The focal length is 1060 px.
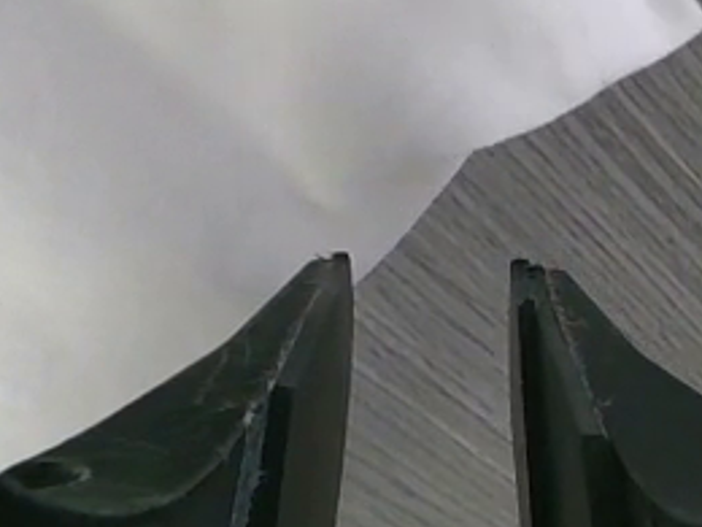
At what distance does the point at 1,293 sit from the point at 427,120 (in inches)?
2.93

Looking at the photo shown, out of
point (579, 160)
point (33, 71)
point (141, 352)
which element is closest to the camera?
point (33, 71)

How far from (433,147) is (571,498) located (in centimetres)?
10.1

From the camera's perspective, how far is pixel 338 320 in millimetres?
129

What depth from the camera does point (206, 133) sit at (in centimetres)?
16.8

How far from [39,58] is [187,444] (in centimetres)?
9.0

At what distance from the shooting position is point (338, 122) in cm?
17.5

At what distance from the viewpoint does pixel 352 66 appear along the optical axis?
171 millimetres

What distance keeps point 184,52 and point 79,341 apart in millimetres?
51

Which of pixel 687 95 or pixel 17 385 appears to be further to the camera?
pixel 687 95

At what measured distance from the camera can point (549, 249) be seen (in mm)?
210

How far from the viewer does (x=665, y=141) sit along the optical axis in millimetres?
212

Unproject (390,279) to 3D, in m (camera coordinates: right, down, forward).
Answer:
(0.008, 0.003, 0.198)

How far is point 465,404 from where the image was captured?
214mm

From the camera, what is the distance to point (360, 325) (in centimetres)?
19.9

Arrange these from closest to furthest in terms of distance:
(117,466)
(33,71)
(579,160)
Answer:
1. (117,466)
2. (33,71)
3. (579,160)

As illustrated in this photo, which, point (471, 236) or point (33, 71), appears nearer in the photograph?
point (33, 71)

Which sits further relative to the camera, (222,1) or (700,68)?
(700,68)

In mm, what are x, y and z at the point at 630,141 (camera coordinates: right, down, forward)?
(56, -24, 208)

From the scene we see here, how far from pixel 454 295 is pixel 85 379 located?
69 mm

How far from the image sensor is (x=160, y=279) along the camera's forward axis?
0.177 m

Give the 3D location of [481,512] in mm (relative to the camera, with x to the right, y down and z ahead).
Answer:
(28, 51, 224)

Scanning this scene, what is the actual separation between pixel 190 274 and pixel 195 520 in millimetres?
117
